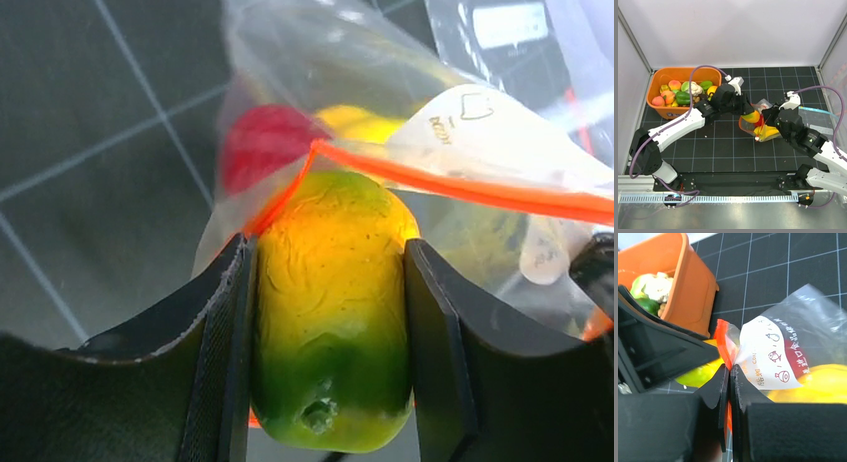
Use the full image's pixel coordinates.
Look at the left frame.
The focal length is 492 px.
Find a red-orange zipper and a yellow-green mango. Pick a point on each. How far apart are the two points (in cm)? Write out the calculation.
Red-orange zipper: pixel (470, 187), depth ~ 14.2 cm
Yellow-green mango: pixel (328, 324), depth ~ 11.9 cm
Offset in the image plane ~ 5.2 cm
Depth offset = 14.2 - 11.9 = 2.3 cm
Straight-line distance = sqrt(offset in the image plane**2 + depth offset**2) = sqrt(5.2**2 + 2.3**2) = 5.7 cm
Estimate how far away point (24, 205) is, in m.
0.276
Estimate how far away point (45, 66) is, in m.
0.282
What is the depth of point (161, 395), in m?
0.061
